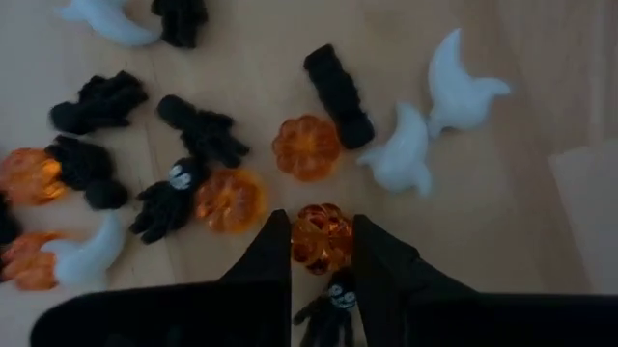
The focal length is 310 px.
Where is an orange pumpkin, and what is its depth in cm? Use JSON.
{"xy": [305, 144], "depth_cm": 11.0}
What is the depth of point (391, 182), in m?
0.105
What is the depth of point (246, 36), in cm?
12.0
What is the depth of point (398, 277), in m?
0.064
